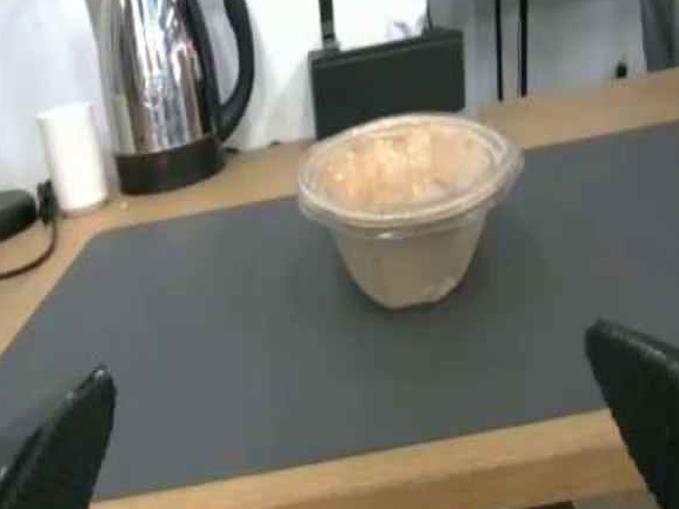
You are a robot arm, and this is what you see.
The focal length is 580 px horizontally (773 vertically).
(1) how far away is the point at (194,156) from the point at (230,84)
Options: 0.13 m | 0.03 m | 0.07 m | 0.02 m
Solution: 0.13 m
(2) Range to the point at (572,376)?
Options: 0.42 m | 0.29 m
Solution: 0.29 m
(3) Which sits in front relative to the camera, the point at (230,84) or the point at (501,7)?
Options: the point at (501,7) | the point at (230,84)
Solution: the point at (230,84)
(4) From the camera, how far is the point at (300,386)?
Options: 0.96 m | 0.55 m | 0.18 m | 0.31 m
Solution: 0.31 m
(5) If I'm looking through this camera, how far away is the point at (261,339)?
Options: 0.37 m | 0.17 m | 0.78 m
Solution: 0.37 m
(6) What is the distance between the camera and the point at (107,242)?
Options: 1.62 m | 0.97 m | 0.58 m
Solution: 0.58 m
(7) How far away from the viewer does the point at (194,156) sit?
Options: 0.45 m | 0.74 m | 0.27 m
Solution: 0.74 m
